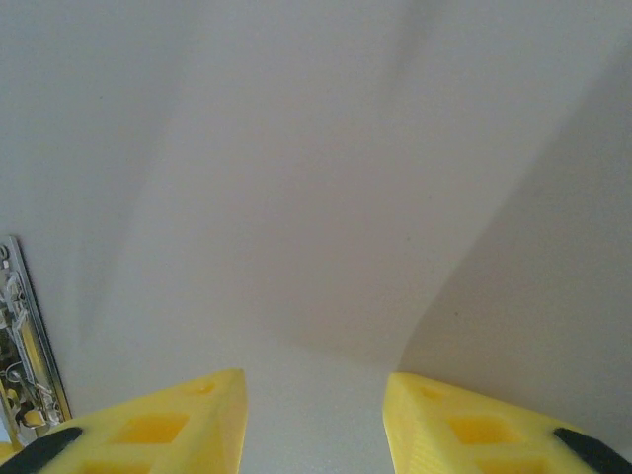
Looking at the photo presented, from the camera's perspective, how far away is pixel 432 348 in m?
0.086

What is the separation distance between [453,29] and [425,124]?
18mm

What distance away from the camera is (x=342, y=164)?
88 millimetres

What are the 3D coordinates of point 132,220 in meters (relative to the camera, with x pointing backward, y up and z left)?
(-0.125, 0.006, 0.059)

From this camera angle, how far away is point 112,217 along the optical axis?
13.0 cm

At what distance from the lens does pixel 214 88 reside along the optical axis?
101 millimetres

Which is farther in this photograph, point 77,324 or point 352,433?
point 77,324

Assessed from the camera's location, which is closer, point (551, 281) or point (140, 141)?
point (551, 281)

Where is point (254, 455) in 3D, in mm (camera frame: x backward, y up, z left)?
(-118, -66, 19)

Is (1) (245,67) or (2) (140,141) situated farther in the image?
(2) (140,141)

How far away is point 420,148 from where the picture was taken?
80 millimetres

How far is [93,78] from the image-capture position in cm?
12.2

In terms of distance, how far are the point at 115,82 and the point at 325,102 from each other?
0.073 m

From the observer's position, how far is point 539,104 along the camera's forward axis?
69mm

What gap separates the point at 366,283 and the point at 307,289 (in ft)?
0.053

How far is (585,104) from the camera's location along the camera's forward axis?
0.066 m

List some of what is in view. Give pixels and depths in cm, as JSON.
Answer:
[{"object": "files", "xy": [27, 348], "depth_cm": 16.7}]

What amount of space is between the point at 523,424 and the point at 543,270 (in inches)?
1.09
